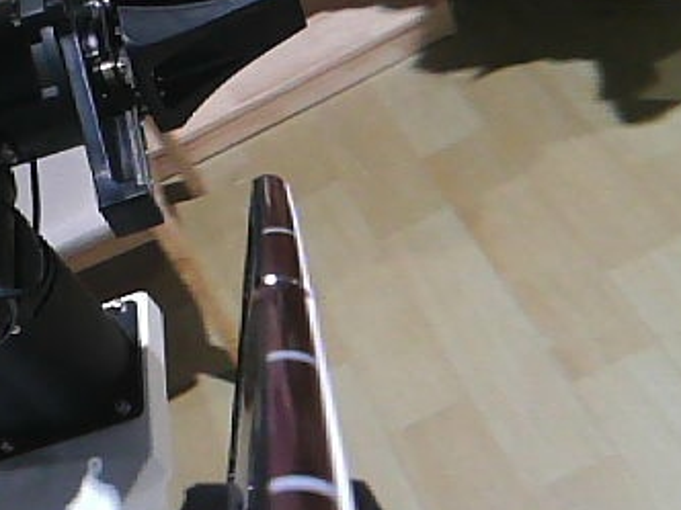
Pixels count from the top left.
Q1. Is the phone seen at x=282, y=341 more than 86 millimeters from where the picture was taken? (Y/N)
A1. Y

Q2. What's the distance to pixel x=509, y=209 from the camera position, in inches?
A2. around 61.9 inches

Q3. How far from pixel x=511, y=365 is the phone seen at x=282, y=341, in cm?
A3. around 129.9 centimeters

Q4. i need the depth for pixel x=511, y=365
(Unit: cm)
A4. around 140.3 centimeters

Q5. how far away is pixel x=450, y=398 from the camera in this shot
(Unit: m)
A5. around 1.399 meters

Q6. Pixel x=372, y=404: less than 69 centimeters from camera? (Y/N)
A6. N

